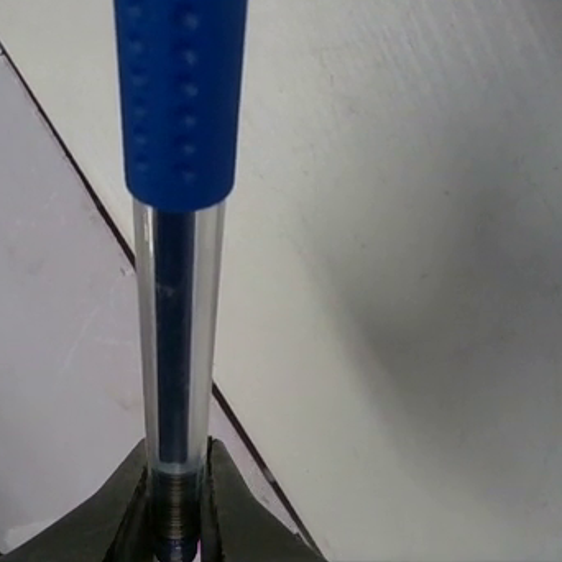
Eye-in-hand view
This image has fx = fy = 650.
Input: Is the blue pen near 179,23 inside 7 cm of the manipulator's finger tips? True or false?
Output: False.
